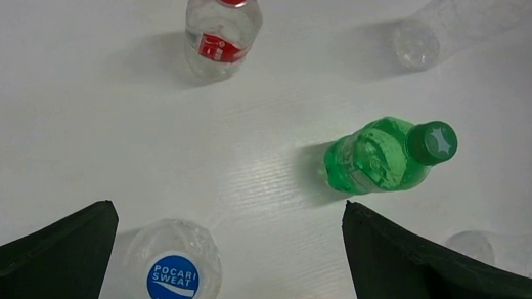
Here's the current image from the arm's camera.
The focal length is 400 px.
### In the photo, is the red-capped bottle @ <224, 16> further right or further left than the green bottle @ <388, 156>?
Left

### With respect to the picture, does the red-capped bottle @ <224, 16> head down or up to reach the green bottle @ <388, 156>?
Down

### With the gripper camera view in mind, would the green bottle @ <388, 156> be wider than 1.2 inches? Reply YES or NO.
YES

